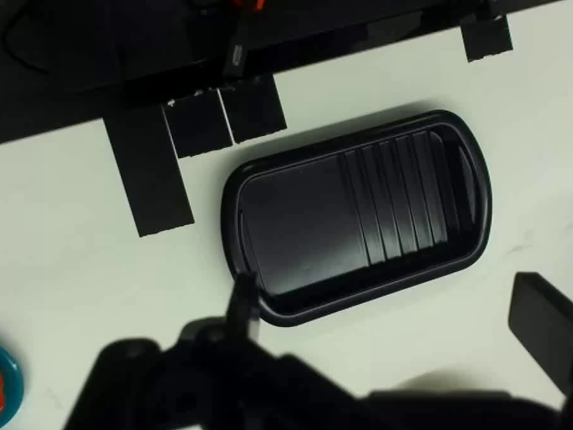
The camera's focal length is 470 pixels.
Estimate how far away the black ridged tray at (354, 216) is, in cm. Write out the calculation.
Physical size ≈ 26.6 cm
Opposite edges: (225, 256), (490, 182)
Size in the image = √((490 − 225)² + (256 − 182)²) = 275 px
Distance = focal length × physical size / size in the image = 470 × 26.6 / 275 = 45.5 cm
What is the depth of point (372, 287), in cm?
45.0
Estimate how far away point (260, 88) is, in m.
0.423
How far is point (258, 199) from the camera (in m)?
0.429
